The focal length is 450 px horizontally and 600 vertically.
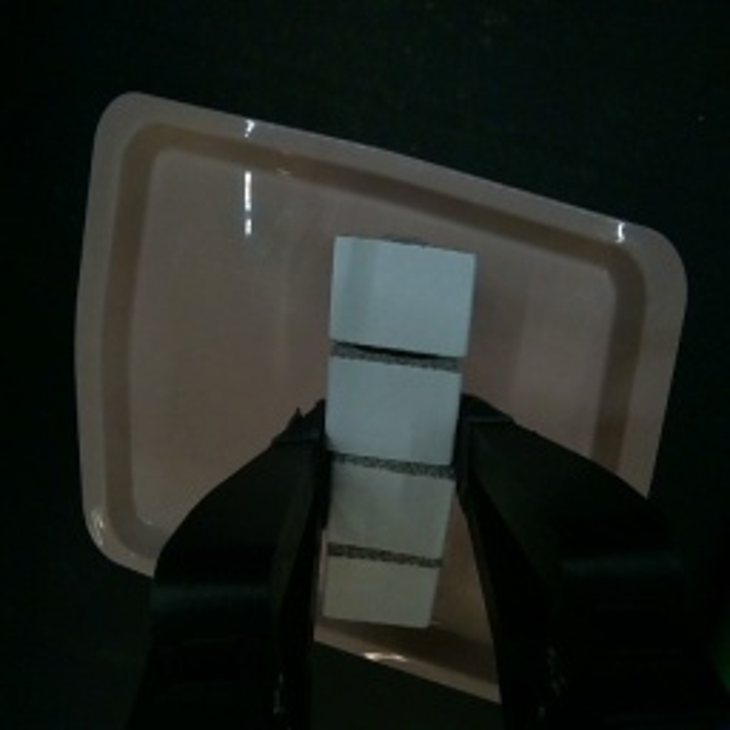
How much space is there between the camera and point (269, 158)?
0.171m

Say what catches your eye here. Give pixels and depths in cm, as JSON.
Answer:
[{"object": "sushi roll", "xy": [392, 429], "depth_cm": 11.6}, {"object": "salmon-pink plate", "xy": [201, 258], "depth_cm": 18.2}]

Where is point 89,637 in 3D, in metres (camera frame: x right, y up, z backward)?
(-0.139, -0.103, -0.222)

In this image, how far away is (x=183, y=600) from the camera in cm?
7.0

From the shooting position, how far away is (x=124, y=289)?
7.37 inches

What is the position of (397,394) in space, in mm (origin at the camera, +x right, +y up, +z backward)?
(8, -6, -114)

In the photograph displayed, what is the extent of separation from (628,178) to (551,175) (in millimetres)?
25

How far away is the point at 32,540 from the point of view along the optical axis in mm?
219

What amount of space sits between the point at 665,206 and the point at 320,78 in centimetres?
12.6

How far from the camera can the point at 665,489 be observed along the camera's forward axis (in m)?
0.165

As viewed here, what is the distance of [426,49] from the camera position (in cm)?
15.8

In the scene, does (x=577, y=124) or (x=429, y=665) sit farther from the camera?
(x=429, y=665)

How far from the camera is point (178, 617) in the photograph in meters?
0.070

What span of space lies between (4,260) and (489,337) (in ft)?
0.699

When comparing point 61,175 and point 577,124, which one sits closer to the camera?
point 577,124

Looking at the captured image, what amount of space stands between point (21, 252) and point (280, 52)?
0.135 meters

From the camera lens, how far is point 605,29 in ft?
0.485
